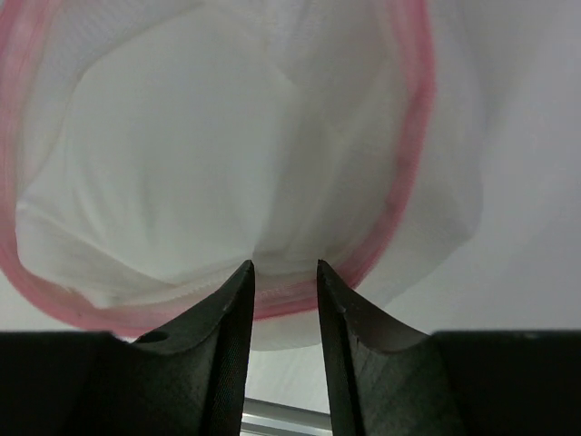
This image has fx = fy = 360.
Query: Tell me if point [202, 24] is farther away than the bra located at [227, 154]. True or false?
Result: false
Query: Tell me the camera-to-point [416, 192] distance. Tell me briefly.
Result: Approximately 18.2 cm.
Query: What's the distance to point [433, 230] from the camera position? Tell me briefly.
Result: 19.4 cm from the camera.
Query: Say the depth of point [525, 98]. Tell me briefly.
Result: Close to 16.8 cm.
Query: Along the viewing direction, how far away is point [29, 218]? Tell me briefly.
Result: Looks like 18.0 cm.
